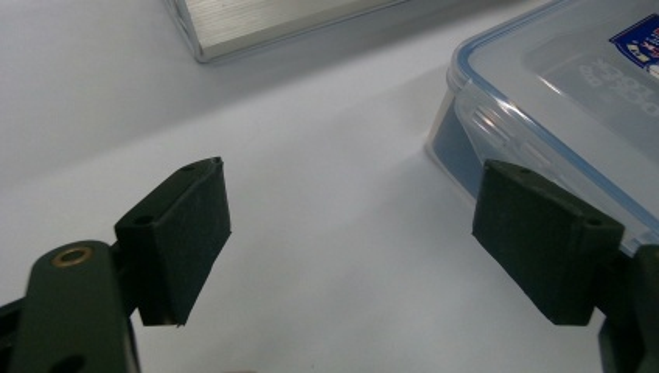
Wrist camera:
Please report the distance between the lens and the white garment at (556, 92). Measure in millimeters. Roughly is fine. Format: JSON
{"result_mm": null}

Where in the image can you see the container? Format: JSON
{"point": [560, 94]}

